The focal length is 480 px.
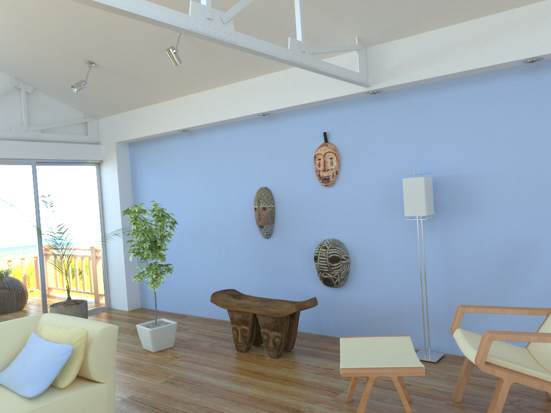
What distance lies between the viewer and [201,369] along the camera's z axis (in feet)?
12.8

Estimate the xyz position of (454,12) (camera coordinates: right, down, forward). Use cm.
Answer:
(127, -138, 339)

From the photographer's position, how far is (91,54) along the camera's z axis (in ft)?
15.6

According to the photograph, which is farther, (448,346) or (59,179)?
(59,179)

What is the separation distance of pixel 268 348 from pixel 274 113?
7.38 feet

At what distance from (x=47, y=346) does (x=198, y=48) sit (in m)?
2.81

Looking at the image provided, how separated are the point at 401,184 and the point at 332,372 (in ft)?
5.37

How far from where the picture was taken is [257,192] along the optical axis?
4.95 meters

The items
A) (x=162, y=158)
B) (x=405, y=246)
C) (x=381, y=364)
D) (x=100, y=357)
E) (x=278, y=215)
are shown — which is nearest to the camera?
(x=381, y=364)

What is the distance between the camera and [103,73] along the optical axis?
16.8 feet

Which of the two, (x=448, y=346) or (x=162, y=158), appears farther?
(x=162, y=158)

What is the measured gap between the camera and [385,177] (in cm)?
413

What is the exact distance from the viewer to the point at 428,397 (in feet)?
10.2

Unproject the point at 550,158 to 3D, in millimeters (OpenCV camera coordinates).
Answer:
(1936, -336, 3364)

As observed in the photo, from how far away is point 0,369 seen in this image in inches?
118

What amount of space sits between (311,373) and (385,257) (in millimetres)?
1199

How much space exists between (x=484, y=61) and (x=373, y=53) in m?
0.89

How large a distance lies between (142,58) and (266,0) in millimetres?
1660

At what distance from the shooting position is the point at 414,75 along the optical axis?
3.72m

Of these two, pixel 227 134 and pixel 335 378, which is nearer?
pixel 335 378

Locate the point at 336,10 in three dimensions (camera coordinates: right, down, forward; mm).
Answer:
(453, -1468, 3571)

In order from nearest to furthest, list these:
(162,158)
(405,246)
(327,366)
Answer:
(327,366)
(405,246)
(162,158)

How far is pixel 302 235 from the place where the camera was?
4.71 m
